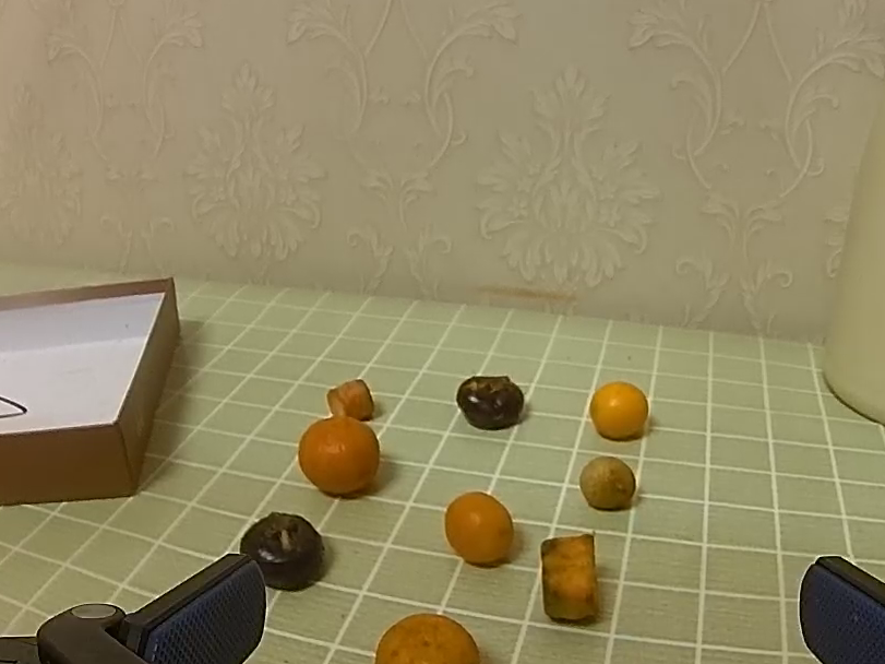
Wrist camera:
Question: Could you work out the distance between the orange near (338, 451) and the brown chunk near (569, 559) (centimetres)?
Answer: 13.8 cm or so.

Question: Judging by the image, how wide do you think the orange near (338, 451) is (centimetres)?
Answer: It measures about 4.3 cm.

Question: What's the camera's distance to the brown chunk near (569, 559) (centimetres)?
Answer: Somewhere near 34.0 cm.

